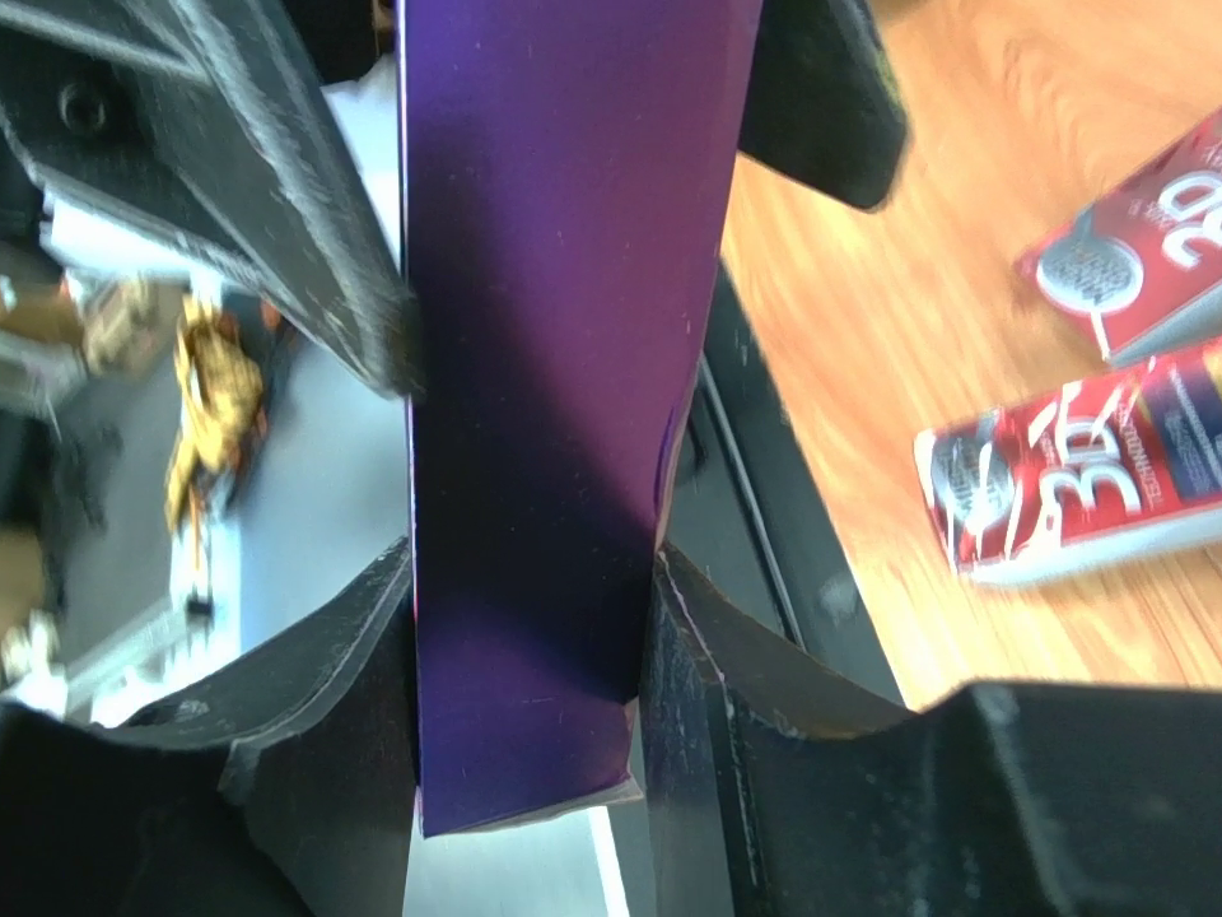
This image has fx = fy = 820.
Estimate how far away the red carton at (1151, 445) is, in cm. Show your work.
True span ≈ 6.2 cm
Opposite edges: (1132, 369), (1177, 549)
Span in the image = √((1177 − 1132)² + (549 − 369)²) = 186 px
Distance from the camera = focal length × true span ÷ span in the image = 820 × 6.2 ÷ 186 = 27.3 cm
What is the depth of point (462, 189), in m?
0.088
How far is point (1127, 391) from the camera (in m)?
0.280
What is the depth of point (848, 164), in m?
0.117
